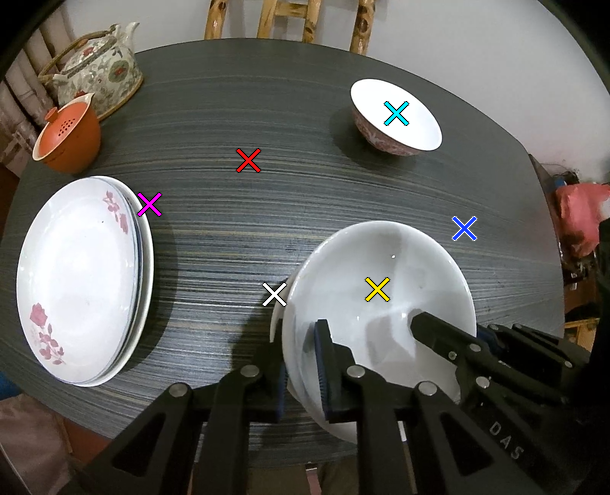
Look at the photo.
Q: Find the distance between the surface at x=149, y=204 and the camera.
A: Roughly 178 mm.
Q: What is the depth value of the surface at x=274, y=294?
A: The depth is 184 mm.
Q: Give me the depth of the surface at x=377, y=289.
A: 136 mm.
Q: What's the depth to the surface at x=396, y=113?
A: About 227 mm from the camera.
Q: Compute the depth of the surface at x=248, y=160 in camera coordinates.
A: Roughly 205 mm.
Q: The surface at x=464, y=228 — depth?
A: Approximately 242 mm.
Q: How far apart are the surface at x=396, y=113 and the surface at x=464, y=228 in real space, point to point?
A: Somewhere around 166 mm.
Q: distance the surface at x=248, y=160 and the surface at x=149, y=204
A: Estimated: 104 mm.
